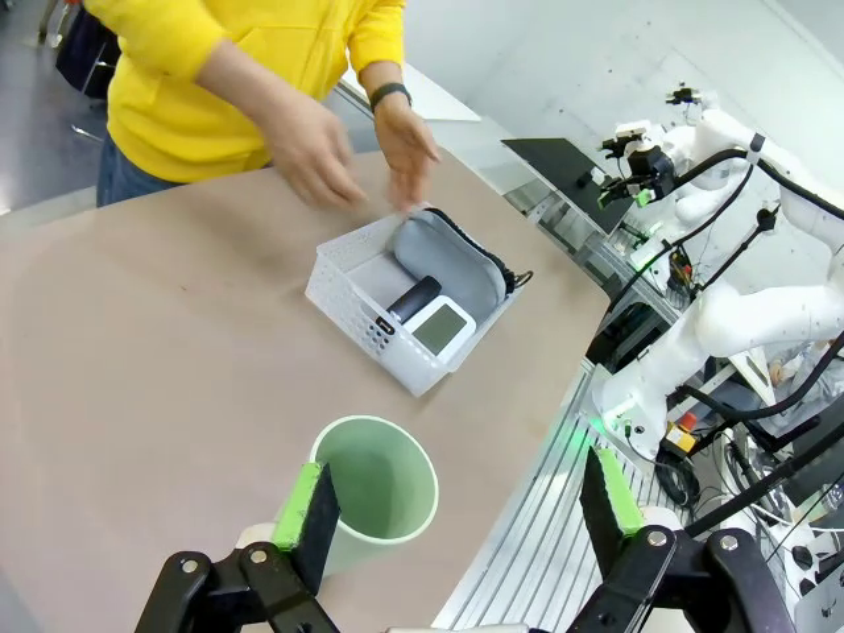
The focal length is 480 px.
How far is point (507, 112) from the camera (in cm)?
337.3
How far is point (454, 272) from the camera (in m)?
0.70
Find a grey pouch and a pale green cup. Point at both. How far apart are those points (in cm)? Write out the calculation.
Grey pouch: pixel (431, 247), depth ~ 70.4 cm
Pale green cup: pixel (383, 471), depth ~ 34.3 cm
Gap in the image plane ~ 22.7 cm
Depth gap = 70.4 - 34.3 = 36.1 cm
Total distance = sqrt(gap in the image plane**2 + depth gap**2) = sqrt(22.7**2 + 36.1**2) = 42.6 cm
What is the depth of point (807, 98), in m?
2.12
